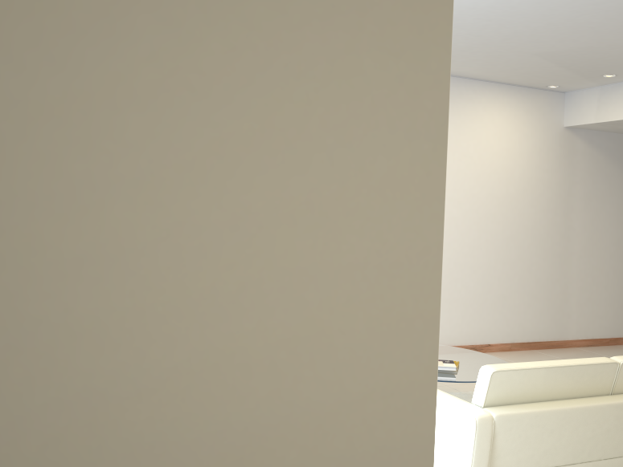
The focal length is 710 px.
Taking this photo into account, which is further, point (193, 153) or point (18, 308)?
point (193, 153)

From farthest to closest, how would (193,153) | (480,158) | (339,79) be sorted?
1. (480,158)
2. (339,79)
3. (193,153)

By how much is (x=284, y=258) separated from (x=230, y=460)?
28 cm

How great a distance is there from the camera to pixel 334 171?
3.29 feet

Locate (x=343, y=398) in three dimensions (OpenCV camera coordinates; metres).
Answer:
(0.05, 0.24, 1.03)

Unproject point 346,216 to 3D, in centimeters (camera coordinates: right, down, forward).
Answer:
(5, -2, 102)

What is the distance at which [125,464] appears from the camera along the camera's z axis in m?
0.91

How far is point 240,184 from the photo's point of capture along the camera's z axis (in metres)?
0.95

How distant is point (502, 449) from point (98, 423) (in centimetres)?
259

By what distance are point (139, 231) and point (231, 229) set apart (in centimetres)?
12

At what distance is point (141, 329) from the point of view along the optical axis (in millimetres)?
905

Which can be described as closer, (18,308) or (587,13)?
(18,308)

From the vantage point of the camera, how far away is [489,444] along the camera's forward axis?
121 inches

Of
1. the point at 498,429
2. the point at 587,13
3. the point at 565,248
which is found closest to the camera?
the point at 498,429

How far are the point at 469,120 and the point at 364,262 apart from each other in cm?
745

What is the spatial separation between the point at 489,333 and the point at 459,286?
722 mm

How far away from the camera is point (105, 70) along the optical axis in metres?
0.87

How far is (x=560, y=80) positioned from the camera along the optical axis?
8.00 meters

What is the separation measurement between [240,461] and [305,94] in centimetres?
51

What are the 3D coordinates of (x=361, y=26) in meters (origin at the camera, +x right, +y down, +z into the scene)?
(0.07, -0.30, 1.01)

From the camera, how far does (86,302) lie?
2.87ft

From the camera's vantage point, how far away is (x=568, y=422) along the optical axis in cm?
325

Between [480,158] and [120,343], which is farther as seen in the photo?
[480,158]
